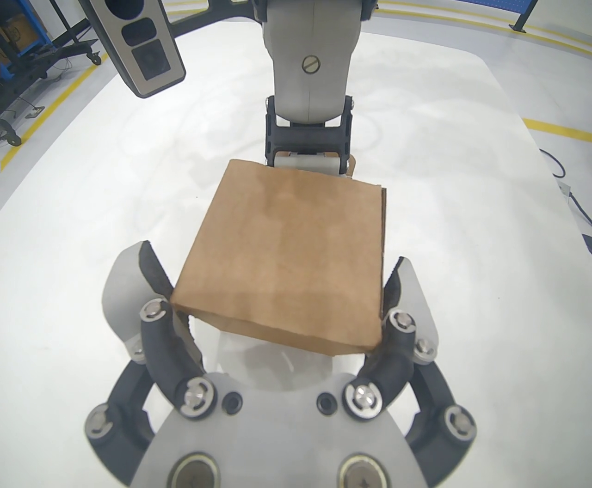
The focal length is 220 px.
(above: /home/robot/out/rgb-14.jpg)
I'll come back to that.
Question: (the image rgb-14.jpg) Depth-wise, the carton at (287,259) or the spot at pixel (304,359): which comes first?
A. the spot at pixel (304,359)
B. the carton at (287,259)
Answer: B. the carton at (287,259)

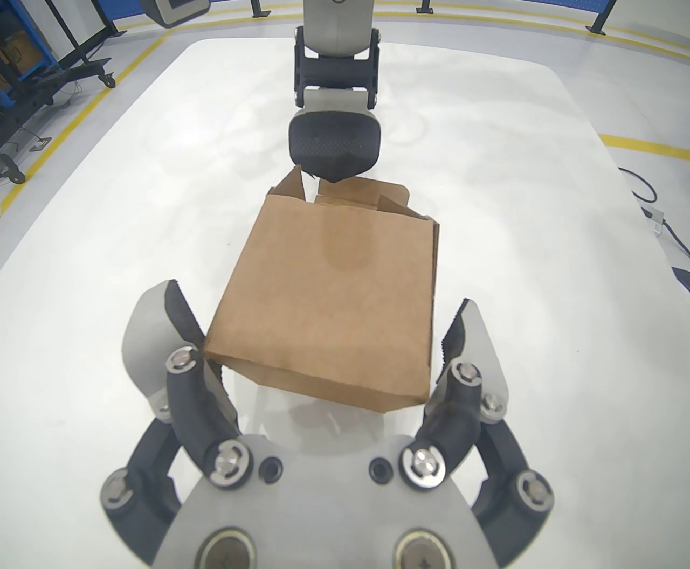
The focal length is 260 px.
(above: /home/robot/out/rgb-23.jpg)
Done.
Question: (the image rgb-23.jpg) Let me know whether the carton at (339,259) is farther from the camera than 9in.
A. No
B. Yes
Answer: A. No

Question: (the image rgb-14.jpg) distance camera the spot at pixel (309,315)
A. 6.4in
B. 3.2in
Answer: B. 3.2in

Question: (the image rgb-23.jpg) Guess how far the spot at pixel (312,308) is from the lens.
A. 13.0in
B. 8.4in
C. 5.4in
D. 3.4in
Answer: D. 3.4in

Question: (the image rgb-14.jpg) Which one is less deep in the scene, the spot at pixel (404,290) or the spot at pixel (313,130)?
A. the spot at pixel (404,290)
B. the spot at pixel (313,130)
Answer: A. the spot at pixel (404,290)

